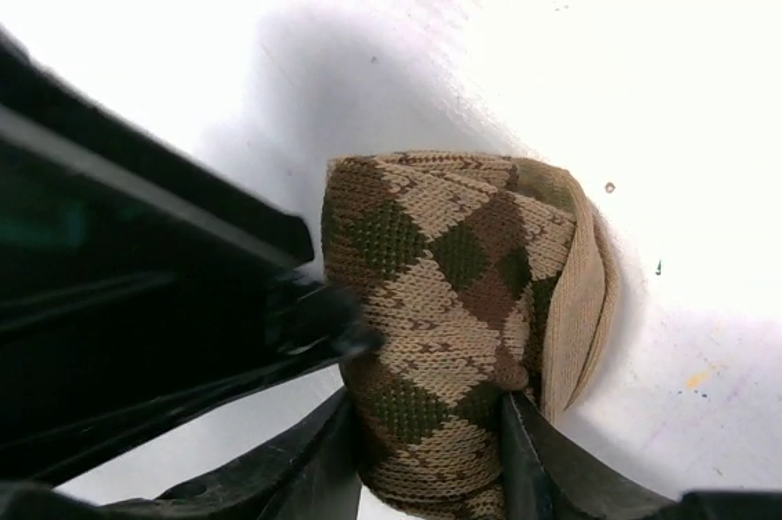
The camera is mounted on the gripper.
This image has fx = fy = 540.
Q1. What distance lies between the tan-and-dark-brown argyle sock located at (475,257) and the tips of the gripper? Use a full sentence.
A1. From the end effector fingertips to the tan-and-dark-brown argyle sock located at (475,257) it is 47 millimetres.

